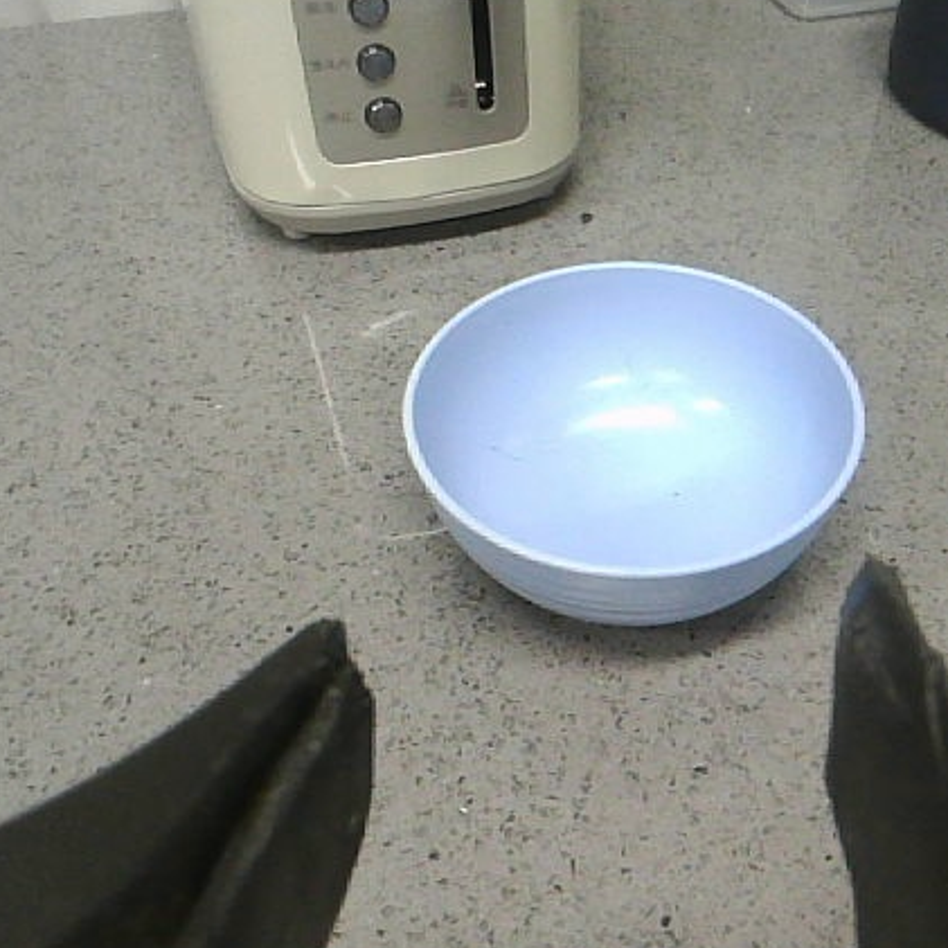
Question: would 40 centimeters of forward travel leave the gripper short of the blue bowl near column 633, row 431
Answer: No.

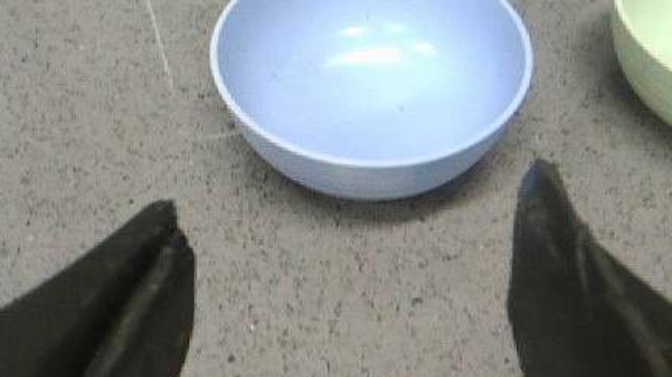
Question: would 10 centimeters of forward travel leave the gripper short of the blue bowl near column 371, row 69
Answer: Yes.

